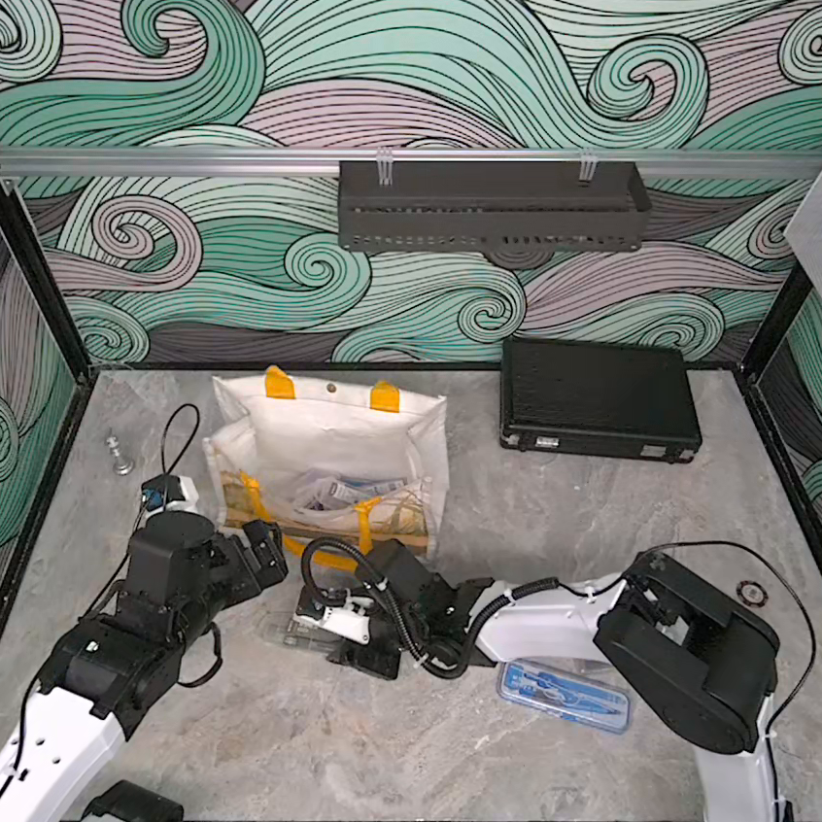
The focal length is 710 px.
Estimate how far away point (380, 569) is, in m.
0.730
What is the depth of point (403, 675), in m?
0.890
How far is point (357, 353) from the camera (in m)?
1.263
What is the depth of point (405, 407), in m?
0.907
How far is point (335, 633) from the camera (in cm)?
81.0
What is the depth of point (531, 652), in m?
0.627
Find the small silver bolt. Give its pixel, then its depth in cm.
(122, 468), 108.5 cm
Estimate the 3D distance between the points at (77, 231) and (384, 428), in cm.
57.5
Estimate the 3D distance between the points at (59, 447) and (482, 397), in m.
0.718
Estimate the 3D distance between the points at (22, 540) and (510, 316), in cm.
85.8
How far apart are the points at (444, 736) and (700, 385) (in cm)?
73.8
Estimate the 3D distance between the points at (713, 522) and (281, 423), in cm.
64.5
